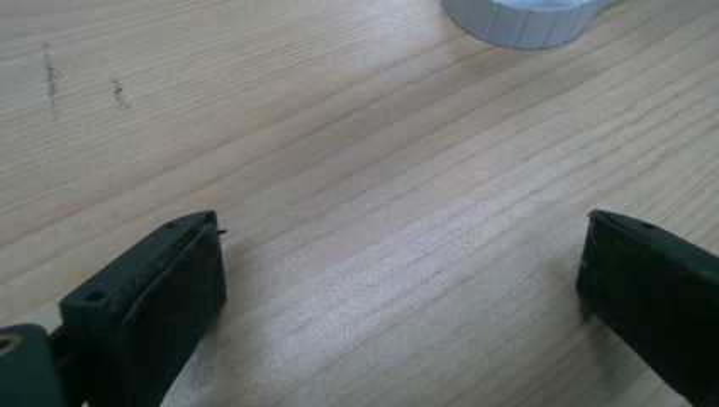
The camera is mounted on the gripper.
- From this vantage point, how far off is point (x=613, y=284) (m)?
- 0.08 meters.
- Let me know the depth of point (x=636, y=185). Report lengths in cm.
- 11 centimeters.
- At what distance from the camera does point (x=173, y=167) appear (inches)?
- 4 inches.
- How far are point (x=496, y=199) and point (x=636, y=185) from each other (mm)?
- 43 millimeters.
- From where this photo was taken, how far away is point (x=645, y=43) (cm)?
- 13 centimeters.
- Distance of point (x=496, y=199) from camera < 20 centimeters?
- Yep.
